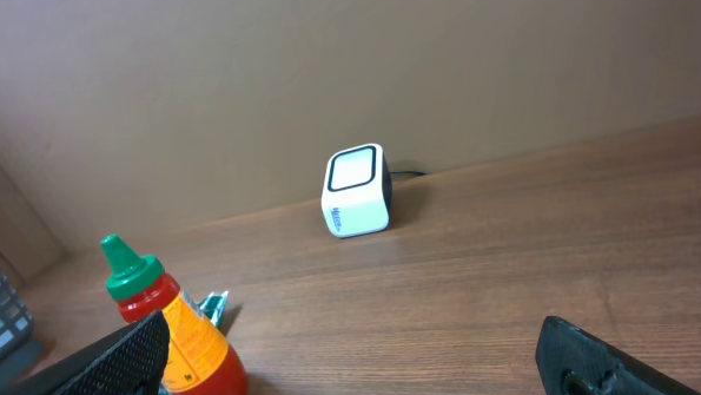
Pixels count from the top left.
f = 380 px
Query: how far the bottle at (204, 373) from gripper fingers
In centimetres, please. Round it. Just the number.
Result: 27
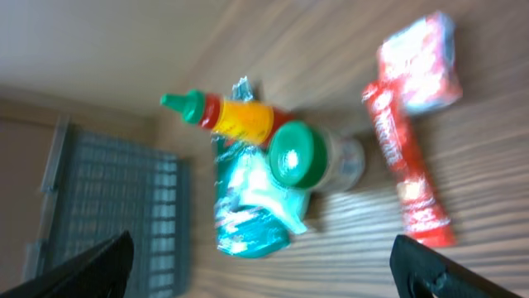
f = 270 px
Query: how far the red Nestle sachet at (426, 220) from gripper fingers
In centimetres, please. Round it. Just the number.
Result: 18
